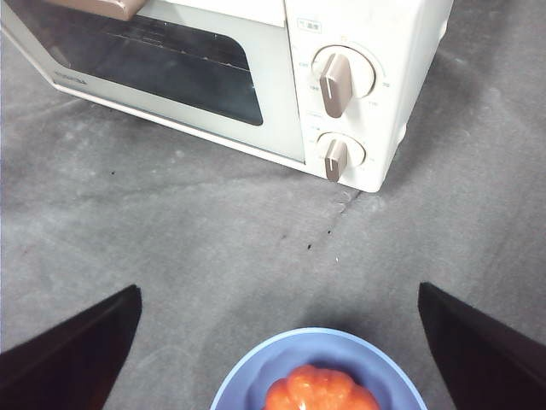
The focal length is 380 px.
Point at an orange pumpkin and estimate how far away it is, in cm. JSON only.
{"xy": [311, 388], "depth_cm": 23.1}
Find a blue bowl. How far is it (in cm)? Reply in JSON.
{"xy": [322, 348], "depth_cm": 26.7}
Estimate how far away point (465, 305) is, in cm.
10.4
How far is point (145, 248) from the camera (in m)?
0.348
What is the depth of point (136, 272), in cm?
33.9
